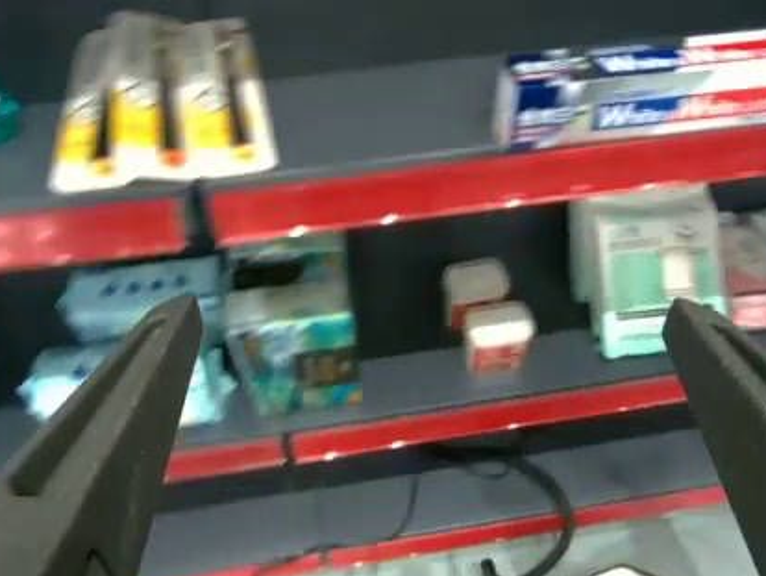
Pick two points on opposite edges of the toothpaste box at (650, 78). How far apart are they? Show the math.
Physical span ≈ 6.4 cm
Edge pixels: (647, 44), (657, 134)
Span in the image = √((657 - 647)² + (134 - 44)²) = 91 px
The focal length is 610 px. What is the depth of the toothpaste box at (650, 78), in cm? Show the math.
Depth = focal length · physical span / span in the image = 610 · 6.4 / 91 = 42.9 cm
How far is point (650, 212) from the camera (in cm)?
82.6
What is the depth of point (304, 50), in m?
0.554
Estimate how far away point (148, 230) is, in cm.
45.5
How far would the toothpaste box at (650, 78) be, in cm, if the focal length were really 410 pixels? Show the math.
Depth = focal length · physical span / span in the image = 410 · 6.4 / 91 = 28.8 cm
